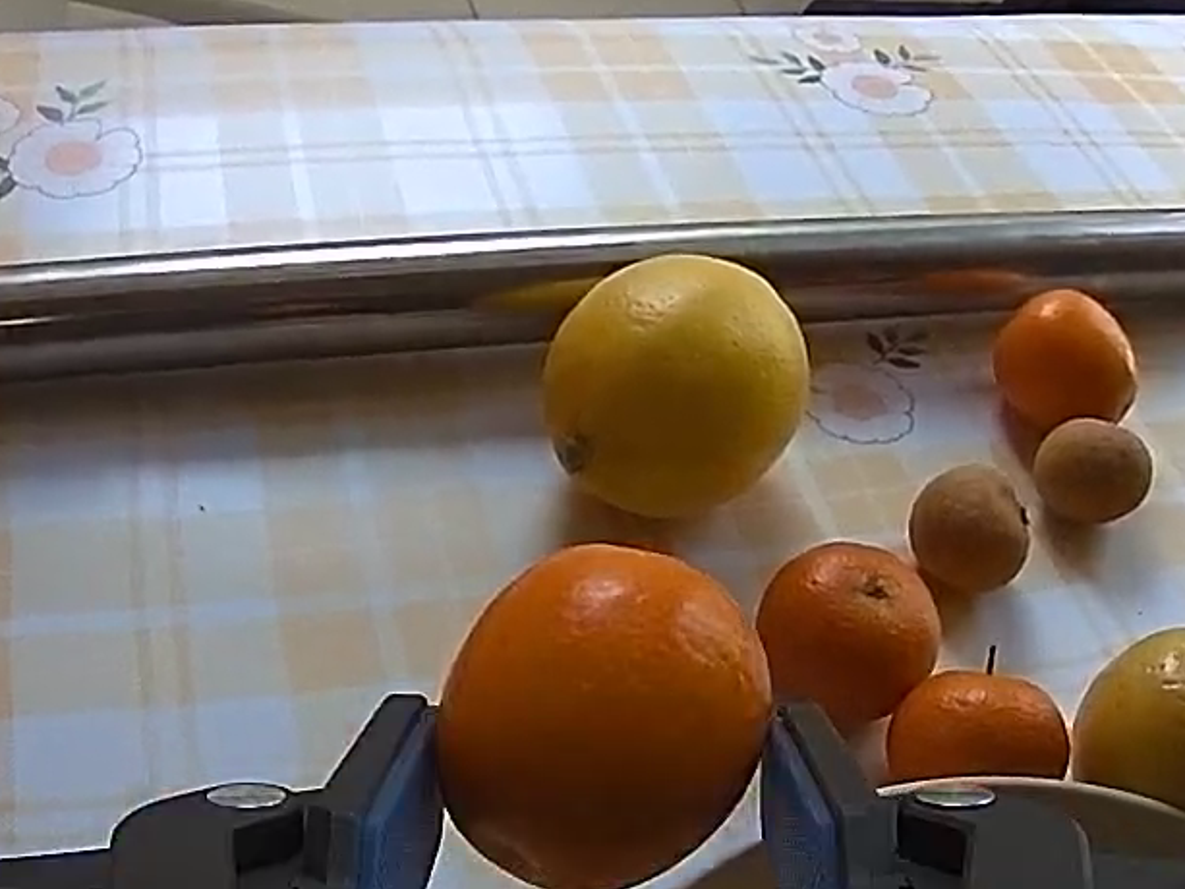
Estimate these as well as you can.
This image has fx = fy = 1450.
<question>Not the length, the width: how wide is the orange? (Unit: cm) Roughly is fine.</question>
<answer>Around 3 cm.</answer>
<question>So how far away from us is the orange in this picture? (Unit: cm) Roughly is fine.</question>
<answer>Around 14 cm.</answer>
